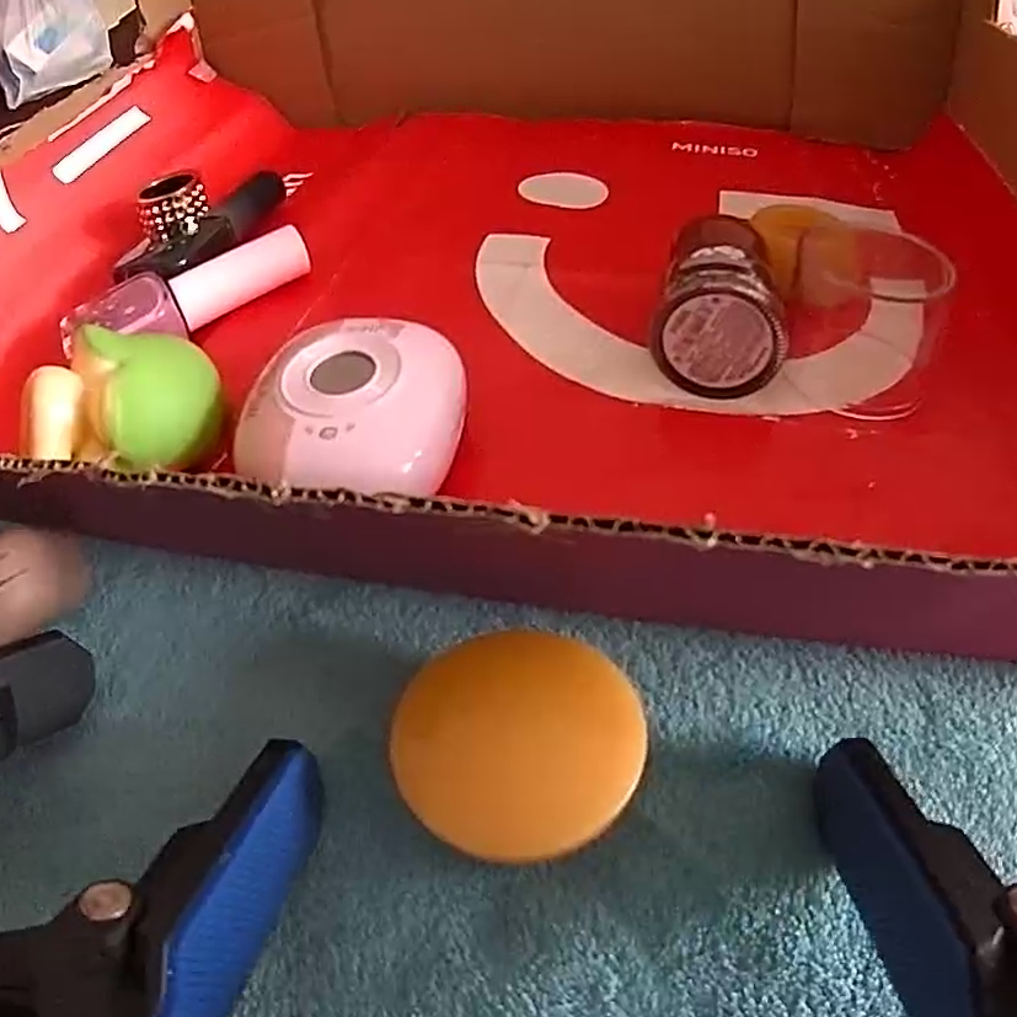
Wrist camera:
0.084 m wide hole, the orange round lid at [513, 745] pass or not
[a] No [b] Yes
[b]
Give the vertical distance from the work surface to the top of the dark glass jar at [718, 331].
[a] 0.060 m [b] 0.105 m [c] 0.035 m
[c]
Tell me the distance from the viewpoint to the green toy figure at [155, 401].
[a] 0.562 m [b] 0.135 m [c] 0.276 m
[b]
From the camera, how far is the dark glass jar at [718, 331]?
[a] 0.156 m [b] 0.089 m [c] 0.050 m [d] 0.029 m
[a]
